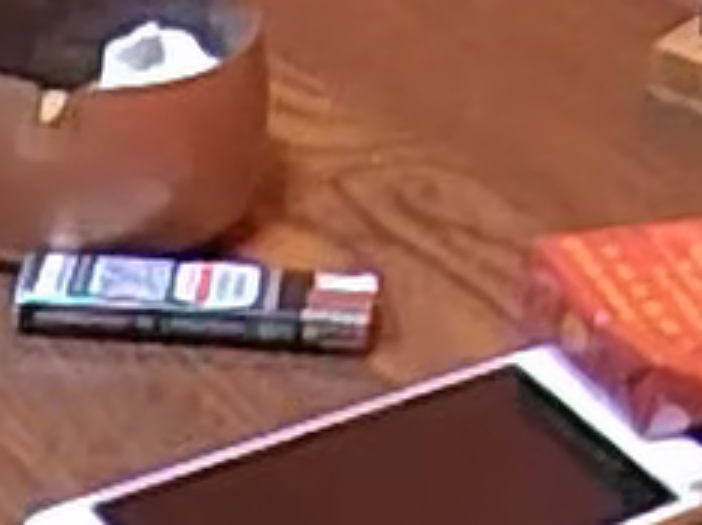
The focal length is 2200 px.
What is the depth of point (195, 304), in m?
0.494
